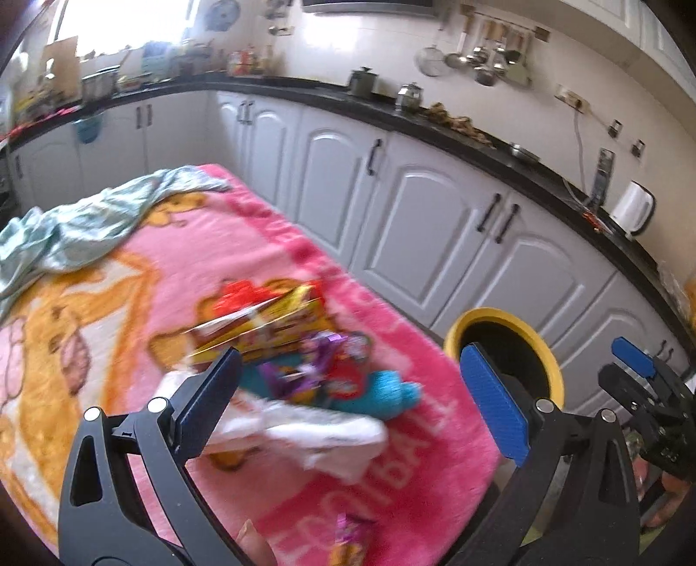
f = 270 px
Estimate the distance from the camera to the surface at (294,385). Maybe 19.1 centimeters.
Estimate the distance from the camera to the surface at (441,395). Maybe 26.5 centimeters.
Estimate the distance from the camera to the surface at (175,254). Maybe 32.5 centimeters.
